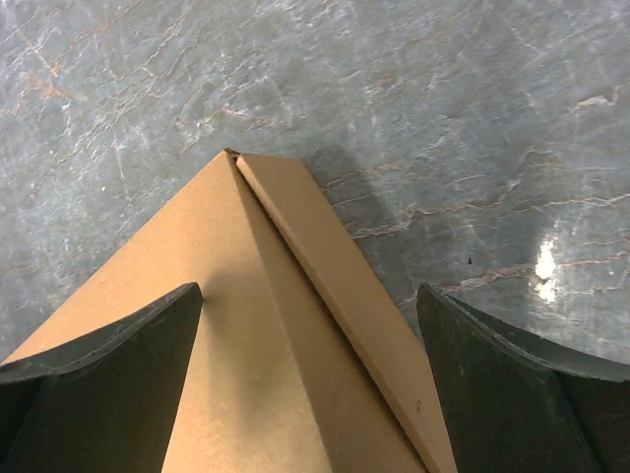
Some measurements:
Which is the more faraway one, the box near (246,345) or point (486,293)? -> point (486,293)
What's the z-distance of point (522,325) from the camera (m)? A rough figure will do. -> approx. 0.18 m
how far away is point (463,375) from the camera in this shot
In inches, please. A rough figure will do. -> approx. 4 in
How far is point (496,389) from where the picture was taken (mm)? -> approx. 86 mm
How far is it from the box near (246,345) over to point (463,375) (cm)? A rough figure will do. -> approx. 7 cm
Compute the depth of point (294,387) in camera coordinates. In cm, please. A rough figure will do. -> approx. 12 cm
